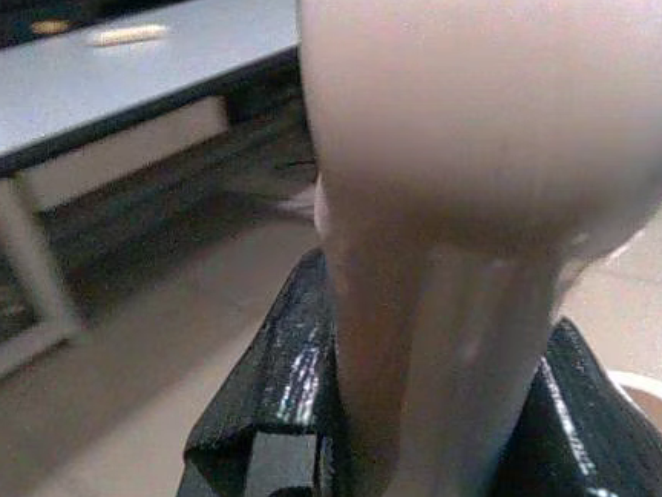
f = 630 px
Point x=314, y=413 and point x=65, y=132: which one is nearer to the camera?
Point x=314, y=413.
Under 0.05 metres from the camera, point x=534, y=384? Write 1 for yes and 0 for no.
0
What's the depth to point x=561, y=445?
0.058 metres.
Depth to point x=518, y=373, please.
0.058 metres.
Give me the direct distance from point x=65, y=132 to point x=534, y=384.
0.674 metres.
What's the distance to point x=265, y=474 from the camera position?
0.058 metres.
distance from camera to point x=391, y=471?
0.068 metres.
